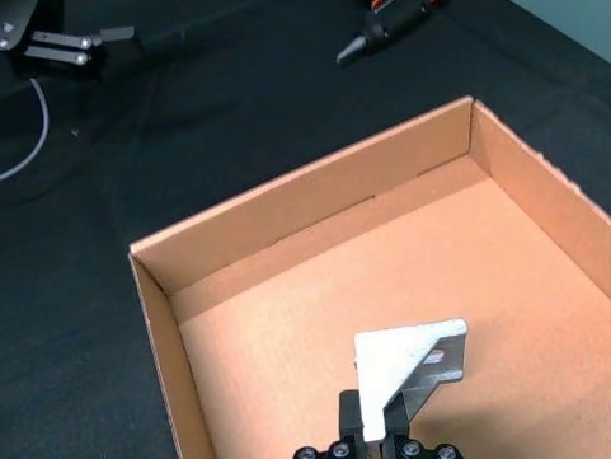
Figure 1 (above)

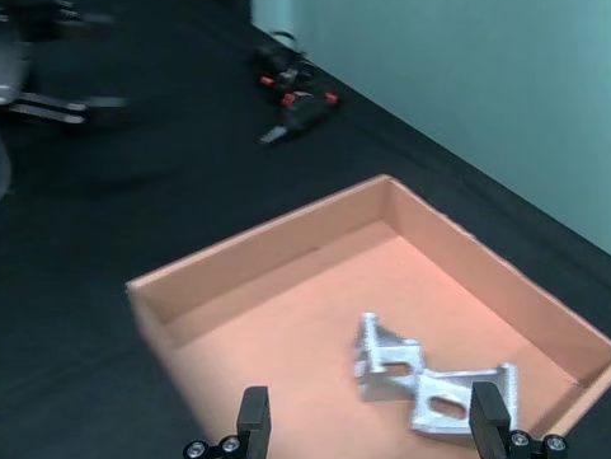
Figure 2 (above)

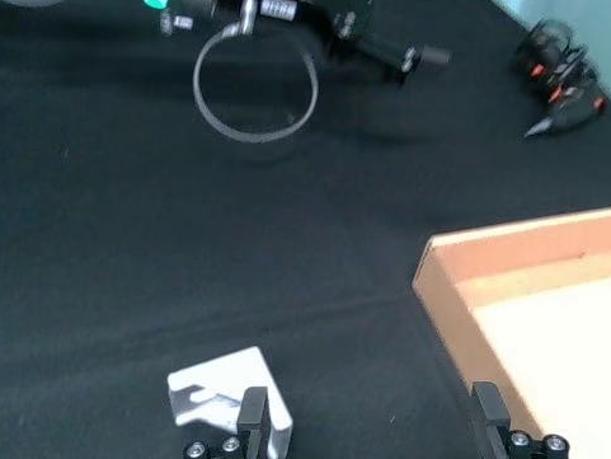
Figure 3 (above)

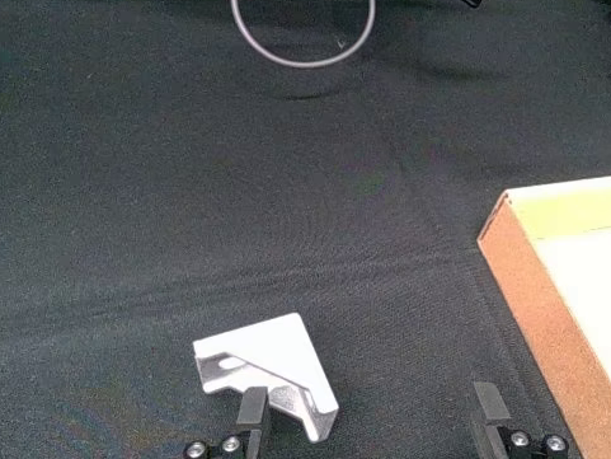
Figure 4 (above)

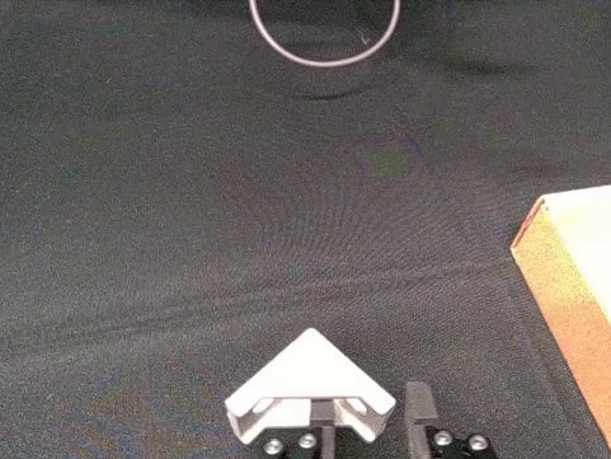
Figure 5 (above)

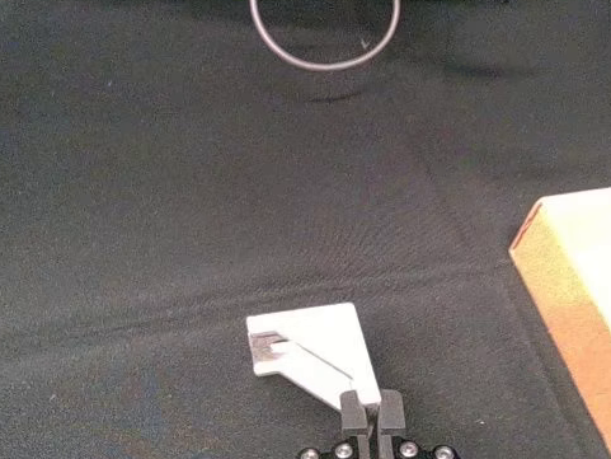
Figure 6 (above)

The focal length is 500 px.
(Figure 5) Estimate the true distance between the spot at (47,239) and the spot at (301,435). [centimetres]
16.1 cm
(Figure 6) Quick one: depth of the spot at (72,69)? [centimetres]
31.0 cm
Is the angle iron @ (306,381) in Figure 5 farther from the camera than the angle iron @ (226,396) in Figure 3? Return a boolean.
false
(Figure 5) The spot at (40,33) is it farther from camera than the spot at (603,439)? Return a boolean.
true
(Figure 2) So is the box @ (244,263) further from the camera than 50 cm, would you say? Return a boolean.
false
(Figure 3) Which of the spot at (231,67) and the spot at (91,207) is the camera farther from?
the spot at (231,67)
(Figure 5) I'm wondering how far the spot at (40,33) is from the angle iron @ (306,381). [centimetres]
29.8 cm
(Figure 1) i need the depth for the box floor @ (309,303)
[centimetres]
25.8 cm
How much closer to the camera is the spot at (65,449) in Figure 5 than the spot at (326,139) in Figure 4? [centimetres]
11.0 cm
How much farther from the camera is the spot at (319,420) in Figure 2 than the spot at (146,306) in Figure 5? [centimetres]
5.2 cm
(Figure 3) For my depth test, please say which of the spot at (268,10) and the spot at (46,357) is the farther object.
the spot at (268,10)
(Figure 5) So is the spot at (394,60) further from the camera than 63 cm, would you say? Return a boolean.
false
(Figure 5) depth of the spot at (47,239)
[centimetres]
23.6 cm
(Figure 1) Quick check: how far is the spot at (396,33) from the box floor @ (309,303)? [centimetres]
23.5 cm
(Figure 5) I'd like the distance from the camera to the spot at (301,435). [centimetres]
13.9 cm
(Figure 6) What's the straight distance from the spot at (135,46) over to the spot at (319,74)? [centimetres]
12.0 cm
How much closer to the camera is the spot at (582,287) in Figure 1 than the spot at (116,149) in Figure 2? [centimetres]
20.7 cm
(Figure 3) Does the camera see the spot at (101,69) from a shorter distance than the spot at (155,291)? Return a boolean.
false
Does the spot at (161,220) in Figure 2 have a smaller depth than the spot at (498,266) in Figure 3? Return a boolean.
false
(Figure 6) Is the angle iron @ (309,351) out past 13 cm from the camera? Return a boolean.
true
